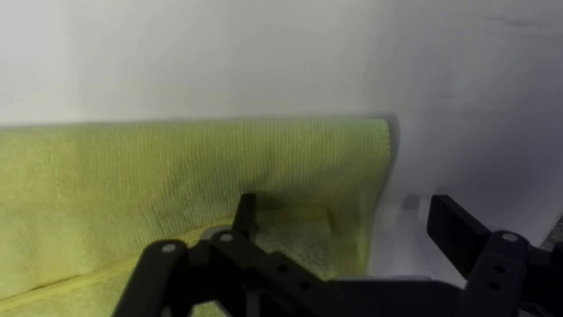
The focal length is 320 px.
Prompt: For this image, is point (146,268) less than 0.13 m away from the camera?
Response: Yes.

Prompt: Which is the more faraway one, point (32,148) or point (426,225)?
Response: Point (426,225).

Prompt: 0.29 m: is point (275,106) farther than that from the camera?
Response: No.

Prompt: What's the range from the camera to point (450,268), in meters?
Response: 0.183 m.

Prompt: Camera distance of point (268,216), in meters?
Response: 0.164 m.

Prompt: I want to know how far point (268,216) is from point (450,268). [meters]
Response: 0.109 m.

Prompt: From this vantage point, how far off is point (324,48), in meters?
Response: 0.149 m.

